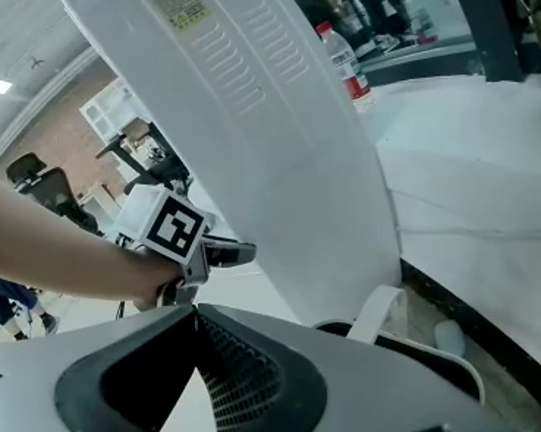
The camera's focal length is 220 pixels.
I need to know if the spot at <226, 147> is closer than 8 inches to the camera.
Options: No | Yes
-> No
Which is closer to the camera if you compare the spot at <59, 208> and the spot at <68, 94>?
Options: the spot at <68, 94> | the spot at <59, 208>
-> the spot at <59, 208>
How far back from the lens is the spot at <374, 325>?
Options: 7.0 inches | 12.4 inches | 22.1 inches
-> 7.0 inches
